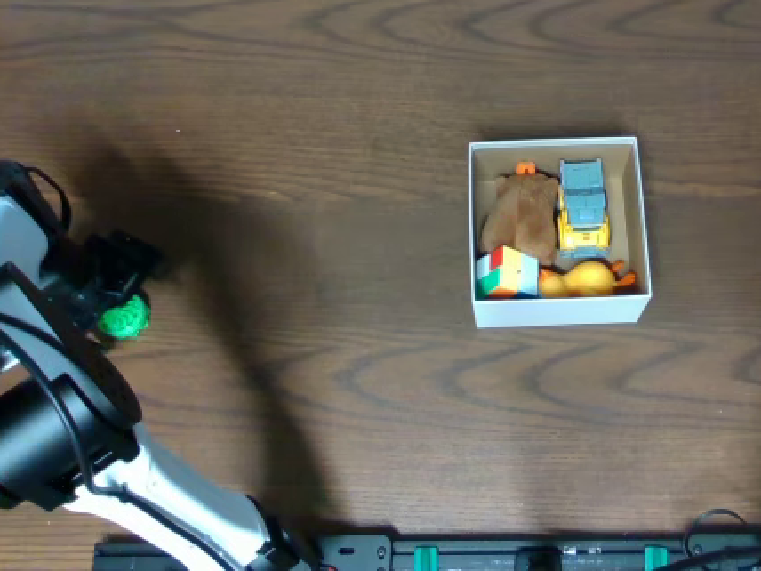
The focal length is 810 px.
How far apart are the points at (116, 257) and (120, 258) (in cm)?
0.4
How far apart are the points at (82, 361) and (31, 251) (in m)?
0.184
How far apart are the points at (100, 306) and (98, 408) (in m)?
0.362
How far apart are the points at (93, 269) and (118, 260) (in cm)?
4.8
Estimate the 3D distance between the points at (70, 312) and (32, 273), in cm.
22.2
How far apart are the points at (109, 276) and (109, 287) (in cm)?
1.1
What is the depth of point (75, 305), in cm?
78.4
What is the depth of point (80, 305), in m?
0.789
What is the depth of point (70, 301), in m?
0.774
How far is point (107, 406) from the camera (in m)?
0.489
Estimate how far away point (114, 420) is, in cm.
49.4
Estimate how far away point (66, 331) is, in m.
0.499
